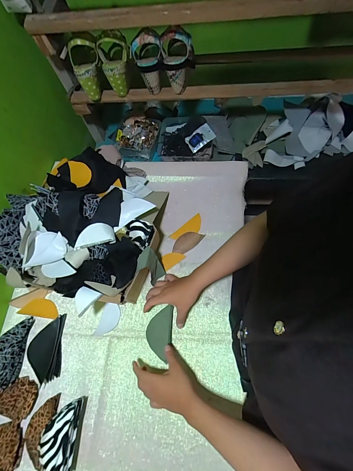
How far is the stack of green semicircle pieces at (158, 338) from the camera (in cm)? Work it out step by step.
Edge pixels: (169, 304), (165, 363)
Real size ≈ 13.6 cm
Size in pixels = √((169 - 165)² + (363 - 304)²) = 59 px
Focal length ≈ 240 px
Distance = focal length · real size / size in pixels = 240 · 13.6 / 59 = 55.3 cm
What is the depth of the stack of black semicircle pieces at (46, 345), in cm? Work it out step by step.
Edge pixels: (53, 320), (46, 383)
Real size ≈ 15.0 cm
Size in pixels = √((53 - 46)² + (383 - 320)²) = 63 px
Distance = focal length · real size / size in pixels = 240 · 15.0 / 63 = 57.1 cm
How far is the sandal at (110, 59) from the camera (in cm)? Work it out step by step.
Edge pixels: (107, 30), (124, 97)
Real size ≈ 19.0 cm
Size in pixels = √((124 - 107)² + (97 - 30)²) = 69 px
Distance = focal length · real size / size in pixels = 240 · 19.0 / 69 = 66.1 cm
